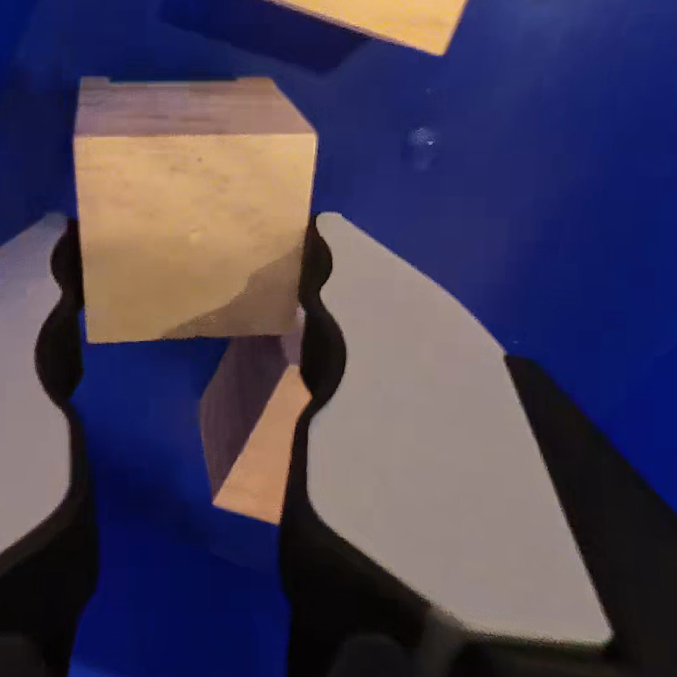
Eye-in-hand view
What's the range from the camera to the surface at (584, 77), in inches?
6.7 in
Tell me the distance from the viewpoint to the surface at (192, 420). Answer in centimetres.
19.2 cm
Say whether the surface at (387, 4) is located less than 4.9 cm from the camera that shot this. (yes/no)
no
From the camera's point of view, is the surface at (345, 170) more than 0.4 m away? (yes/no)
no
